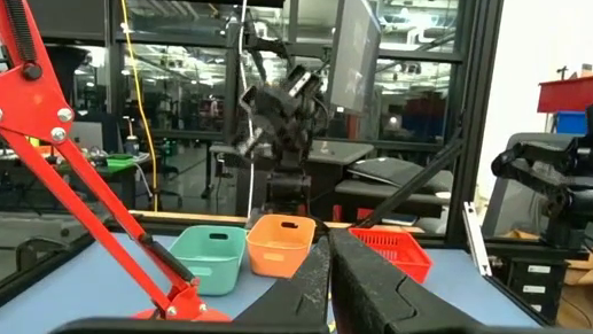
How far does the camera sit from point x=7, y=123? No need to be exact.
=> Depth: 23 cm.
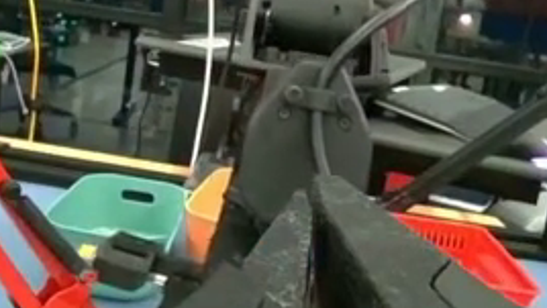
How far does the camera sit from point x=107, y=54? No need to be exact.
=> Depth: 356 cm.
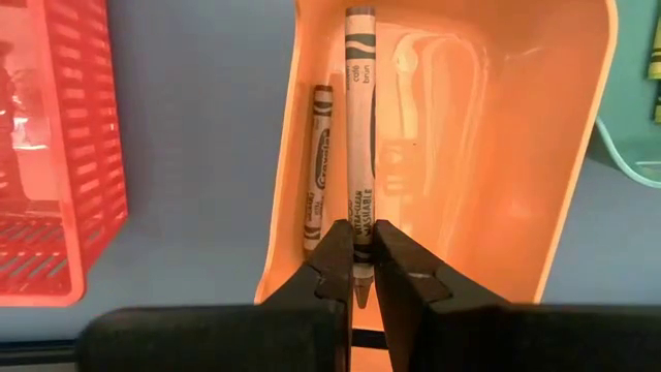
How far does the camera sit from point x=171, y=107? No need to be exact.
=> Depth: 16 cm.
